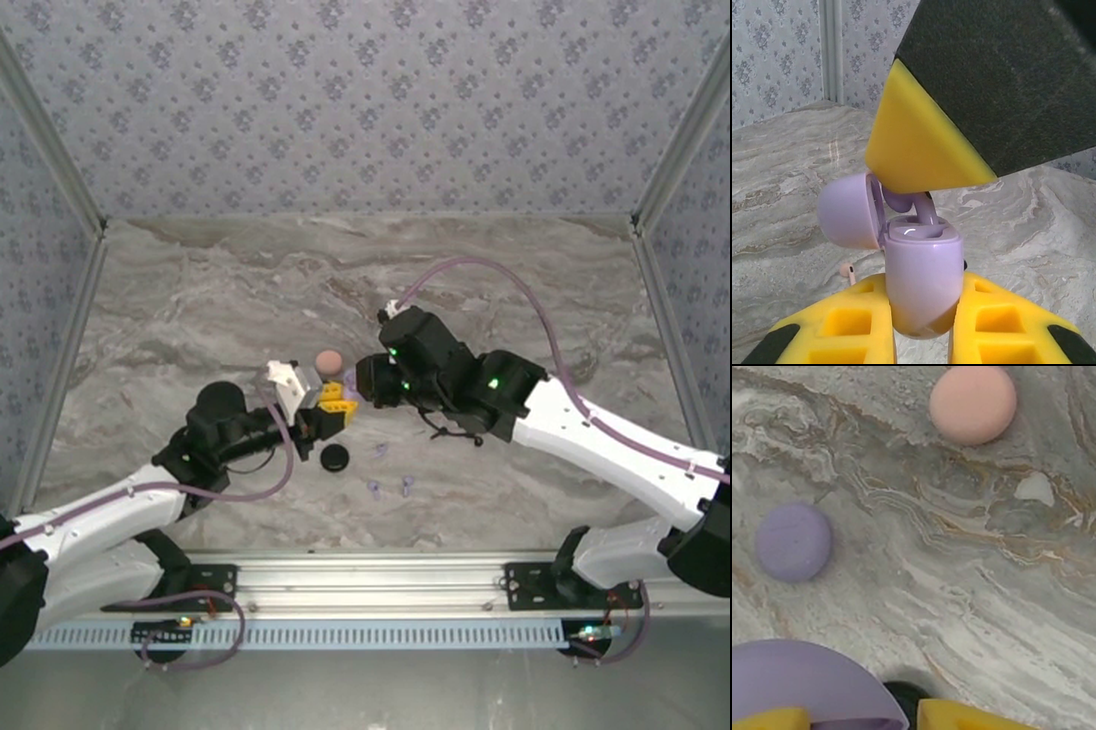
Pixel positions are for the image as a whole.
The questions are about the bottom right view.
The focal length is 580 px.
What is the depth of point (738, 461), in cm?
40.4
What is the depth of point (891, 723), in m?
0.100
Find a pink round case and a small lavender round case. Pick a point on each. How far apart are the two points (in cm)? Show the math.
Pink round case: at (974, 402), depth ≈ 32.4 cm
Small lavender round case: at (794, 542), depth ≈ 34.6 cm
Gap in the image plane ≈ 13.0 cm
Depth gap = 34.6 - 32.4 = 2.2 cm
Straight-line distance = √(gap in the image plane² + depth gap²) = √(13.0² + 2.2²) = 13.2 cm
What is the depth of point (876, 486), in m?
0.356
